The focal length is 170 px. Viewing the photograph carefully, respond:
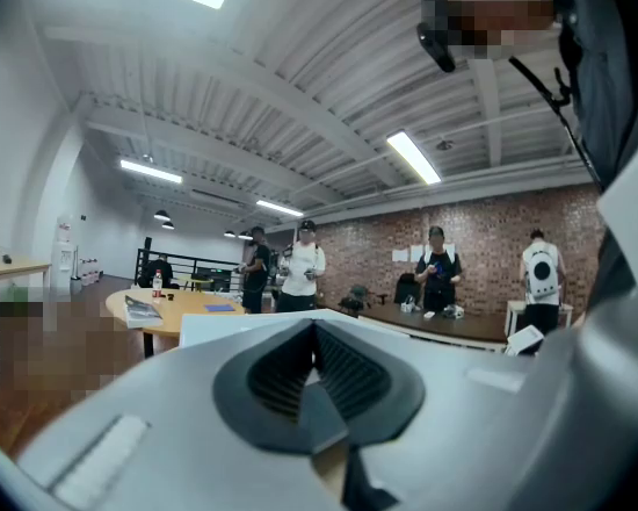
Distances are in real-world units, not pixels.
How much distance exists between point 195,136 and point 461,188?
4262mm

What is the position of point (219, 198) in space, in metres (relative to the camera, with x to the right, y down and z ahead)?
(-2.538, -1.434, 3.917)

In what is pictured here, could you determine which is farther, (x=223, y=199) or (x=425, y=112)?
(x=223, y=199)

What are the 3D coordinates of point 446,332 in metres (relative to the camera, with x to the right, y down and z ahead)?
(0.821, 0.517, 0.980)

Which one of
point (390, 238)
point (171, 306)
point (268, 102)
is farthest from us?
point (390, 238)

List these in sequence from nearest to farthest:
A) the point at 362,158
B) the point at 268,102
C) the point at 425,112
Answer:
the point at 268,102, the point at 425,112, the point at 362,158

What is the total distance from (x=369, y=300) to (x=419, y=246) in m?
1.391

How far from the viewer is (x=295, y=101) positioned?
1.312 m

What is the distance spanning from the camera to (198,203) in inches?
157.63

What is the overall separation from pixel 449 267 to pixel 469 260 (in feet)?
3.566

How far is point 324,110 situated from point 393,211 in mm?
2331

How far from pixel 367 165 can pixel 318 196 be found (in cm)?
144.2

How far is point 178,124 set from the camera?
65.37 inches

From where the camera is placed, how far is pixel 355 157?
210.0 cm

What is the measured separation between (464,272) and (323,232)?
3.271m

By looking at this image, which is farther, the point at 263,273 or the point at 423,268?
the point at 263,273

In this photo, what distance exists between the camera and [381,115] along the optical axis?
5.311ft

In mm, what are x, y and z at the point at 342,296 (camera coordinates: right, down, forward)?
(535, 930, 3925)

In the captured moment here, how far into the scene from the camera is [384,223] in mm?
3383

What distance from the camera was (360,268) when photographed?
145.31 inches

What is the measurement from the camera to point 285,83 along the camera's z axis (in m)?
1.217

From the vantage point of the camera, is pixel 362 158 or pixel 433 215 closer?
pixel 362 158

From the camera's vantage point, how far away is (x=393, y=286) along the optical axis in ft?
10.223
